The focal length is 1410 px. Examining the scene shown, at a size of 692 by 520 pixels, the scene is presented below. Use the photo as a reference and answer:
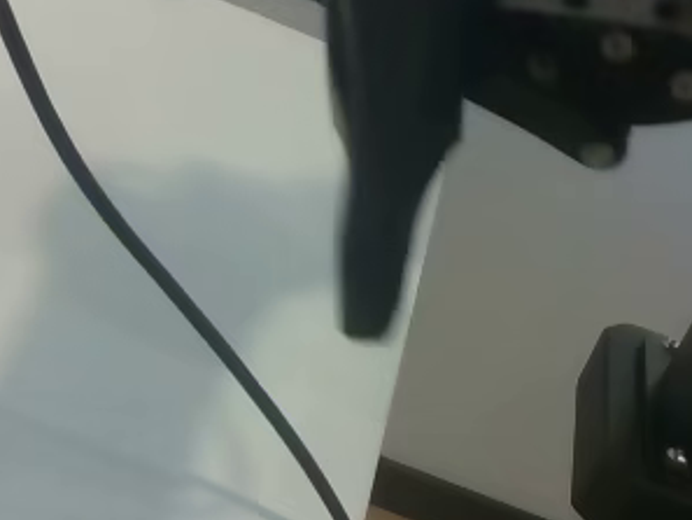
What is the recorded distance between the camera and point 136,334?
1.488 ft

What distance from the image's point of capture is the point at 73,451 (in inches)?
15.78

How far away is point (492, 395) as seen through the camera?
1.46 meters

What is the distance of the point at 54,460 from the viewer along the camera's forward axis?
15.58 inches

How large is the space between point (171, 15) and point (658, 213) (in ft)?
2.37

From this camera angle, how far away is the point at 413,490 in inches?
63.29

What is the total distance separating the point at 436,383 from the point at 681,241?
304 mm

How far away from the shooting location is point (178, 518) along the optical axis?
39.6cm

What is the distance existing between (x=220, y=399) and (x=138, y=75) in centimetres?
20.3

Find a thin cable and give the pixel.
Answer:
(189, 306)

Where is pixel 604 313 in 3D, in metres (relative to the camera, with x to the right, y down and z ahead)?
(0.249, 0.052, 1.364)

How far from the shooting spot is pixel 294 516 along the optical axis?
1.358 ft

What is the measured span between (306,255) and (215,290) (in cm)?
5.4

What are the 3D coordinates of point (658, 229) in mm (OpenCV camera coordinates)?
(282, -27, 1289)

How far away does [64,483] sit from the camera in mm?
390
